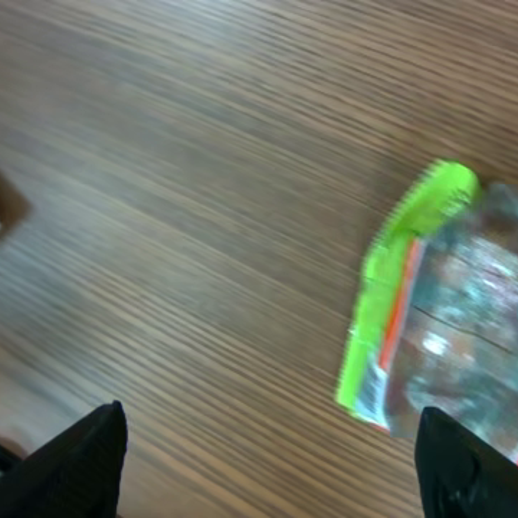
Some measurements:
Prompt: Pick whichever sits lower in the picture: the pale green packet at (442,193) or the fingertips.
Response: The fingertips

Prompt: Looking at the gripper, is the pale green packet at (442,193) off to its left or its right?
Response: Right

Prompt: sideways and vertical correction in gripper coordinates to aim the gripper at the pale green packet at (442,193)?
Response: Right: 2.5 in, then up: 0.8 in

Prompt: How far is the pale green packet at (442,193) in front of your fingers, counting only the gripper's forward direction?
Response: Approximately 3.9 in

